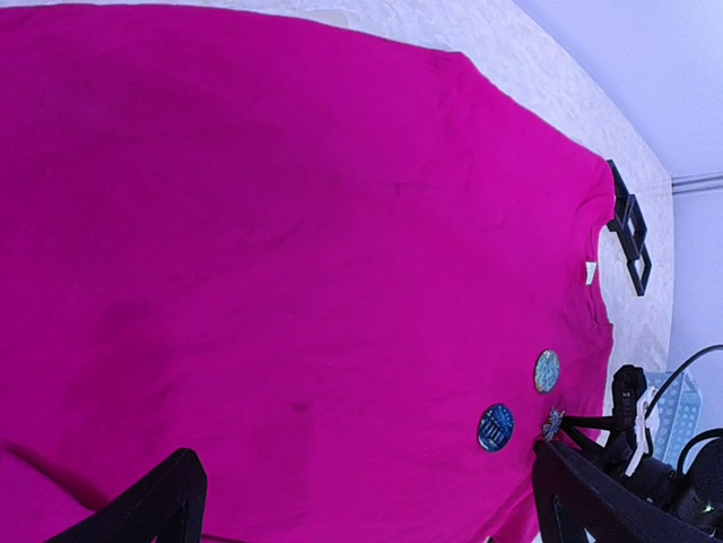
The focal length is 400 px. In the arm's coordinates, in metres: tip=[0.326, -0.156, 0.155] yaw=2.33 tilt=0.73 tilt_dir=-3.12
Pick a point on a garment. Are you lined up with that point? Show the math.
Garment: pixel (295, 243)
Where the gripper would land if lowered straight down: (231, 376)
Gap right in the picture ≈ 0.038 m
Gap up in the picture ≈ 0.080 m
Picture right, in the arm's axes = (cos(yaw), sin(yaw)) = (cos(2.33), sin(2.33)) = (-0.688, 0.725)
Picture up, in the arm's axes = (-sin(yaw), cos(yaw)) = (-0.725, -0.688)
Move = gap right · picture right + gap up · picture up = 0.038 · (-0.688, 0.725) + 0.080 · (-0.725, -0.688) = (-0.084, -0.027) m
New position = tip + move = (0.326, -0.156) + (-0.084, -0.027) = (0.242, -0.183) m
Distance to move = √((-0.084)² + (-0.027)²) = 0.088 m
Lined up (within 0.02 m)? 0.088 ≥ 0.02, so no
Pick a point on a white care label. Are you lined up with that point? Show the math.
White care label: pixel (591, 266)
Where the gripper would land if lowered straight down: (231, 376)
Gap right in the picture ≈ 0.369 m
Gap up in the picture ≈ 0.081 m
Picture right, in the arm's axes = (cos(yaw), sin(yaw)) = (cos(2.33), sin(2.33)) = (-0.688, 0.725)
Picture up, in the arm's axes = (-sin(yaw), cos(yaw)) = (-0.725, -0.688)
Move = gap right · picture right + gap up · picture up = 0.369 · (-0.688, 0.725) + 0.081 · (-0.725, -0.688) = (-0.313, 0.212) m
New position = tip + move = (0.326, -0.156) + (-0.313, 0.212) = (0.013, 0.056) m
Distance to move = √((-0.313)² + 0.212²) = 0.378 m
Lined up (within 0.02 m)? 0.378 ≥ 0.02, so no
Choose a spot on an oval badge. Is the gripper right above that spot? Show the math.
Oval badge: pixel (495, 427)
Where the gripper would land if lowered straight down: (231, 376)
Gap right in the picture ≈ 0.220 m
Gap up in the picture ≈ -0.067 m
Picture right, in the arm's axes = (cos(yaw), sin(yaw)) = (cos(2.33), sin(2.33)) = (-0.688, 0.725)
Picture up, in the arm's axes = (-sin(yaw), cos(yaw)) = (-0.725, -0.688)
Move = gap right · picture right + gap up · picture up = 0.220 · (-0.688, 0.725) + (-0.067) · (-0.725, -0.688) = (-0.103, 0.206) m
New position = tip + move = (0.326, -0.156) + (-0.103, 0.206) = (0.223, 0.050) m
Distance to move = √((-0.103)² + 0.206²) = 0.230 m
Lined up (within 0.02 m)? 0.230 ≥ 0.02, so no
